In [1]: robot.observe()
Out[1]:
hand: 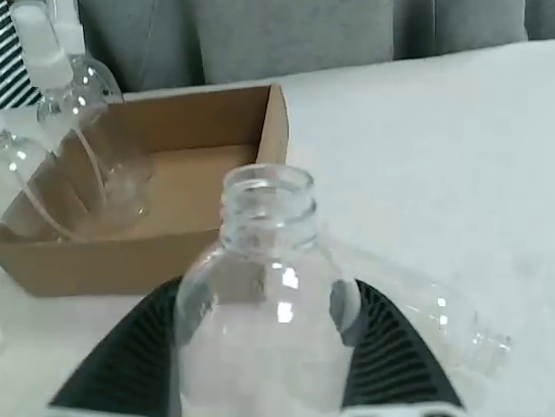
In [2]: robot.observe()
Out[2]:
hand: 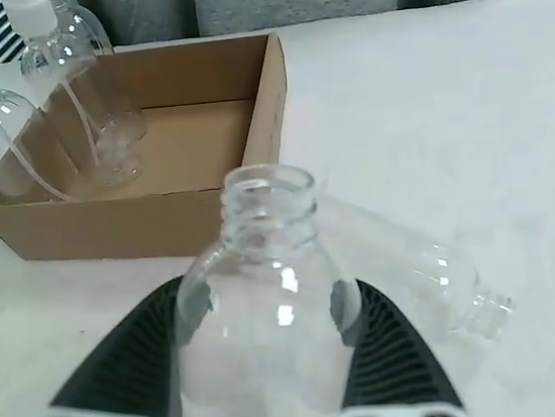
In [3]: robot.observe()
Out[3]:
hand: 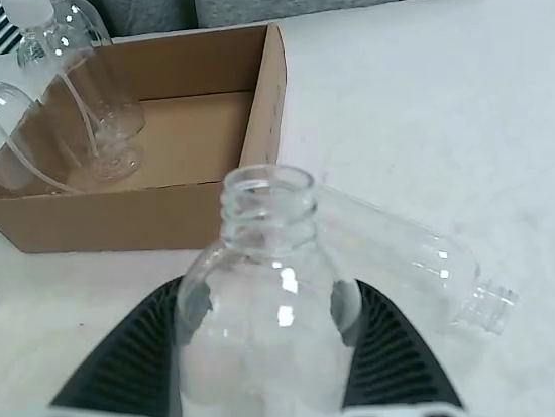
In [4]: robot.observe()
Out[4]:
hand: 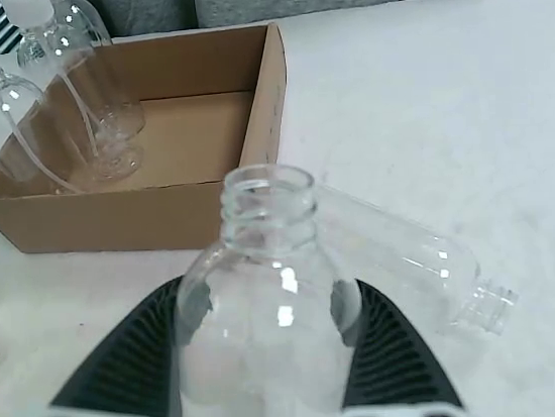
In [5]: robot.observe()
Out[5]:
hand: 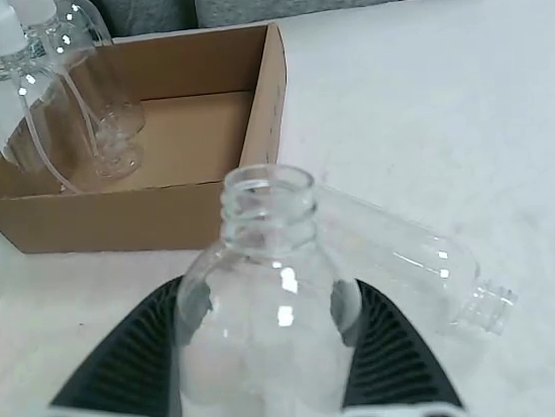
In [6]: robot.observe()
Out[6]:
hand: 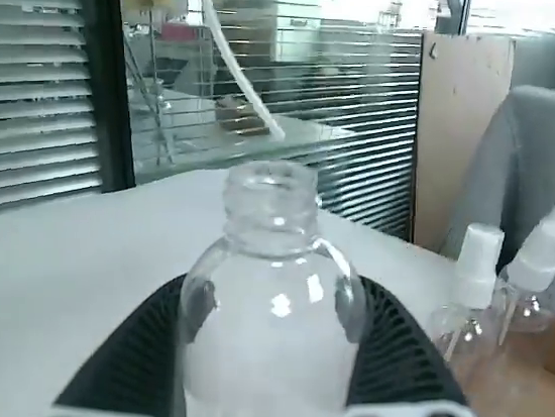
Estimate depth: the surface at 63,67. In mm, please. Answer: 652
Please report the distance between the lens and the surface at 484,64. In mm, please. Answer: 1322
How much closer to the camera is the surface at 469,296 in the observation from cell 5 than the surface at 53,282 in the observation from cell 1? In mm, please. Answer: 54
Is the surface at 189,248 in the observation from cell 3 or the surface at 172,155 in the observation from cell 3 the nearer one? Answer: surface at 189,248 in the observation from cell 3
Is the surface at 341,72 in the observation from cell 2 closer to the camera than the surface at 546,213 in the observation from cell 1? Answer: No
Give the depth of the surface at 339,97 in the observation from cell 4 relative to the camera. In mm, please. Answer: 329
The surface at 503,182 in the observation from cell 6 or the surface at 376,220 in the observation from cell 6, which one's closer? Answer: surface at 503,182 in the observation from cell 6
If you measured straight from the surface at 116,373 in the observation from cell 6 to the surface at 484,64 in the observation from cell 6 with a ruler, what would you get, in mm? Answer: 1454
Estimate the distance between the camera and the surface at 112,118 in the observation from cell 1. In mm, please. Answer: 297
